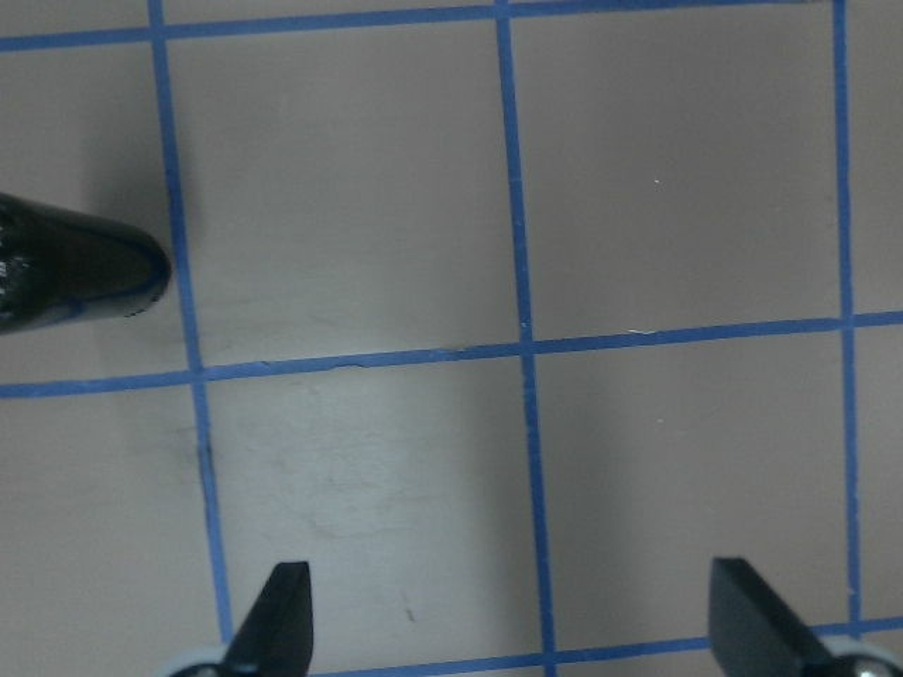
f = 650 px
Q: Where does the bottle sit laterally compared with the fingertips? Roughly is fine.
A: My estimate is 21 centimetres left.
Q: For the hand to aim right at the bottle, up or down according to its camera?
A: That's a move up.
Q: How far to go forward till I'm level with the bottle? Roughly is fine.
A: Close to 19 centimetres.
